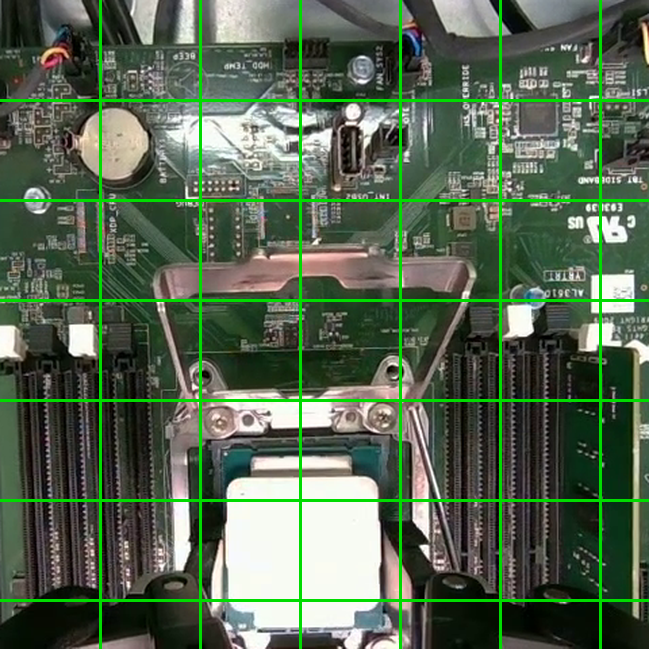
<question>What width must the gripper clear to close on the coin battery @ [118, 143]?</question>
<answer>2.1 centimetres</answer>
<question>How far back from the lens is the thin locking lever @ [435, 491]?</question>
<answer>15.7 centimetres</answer>
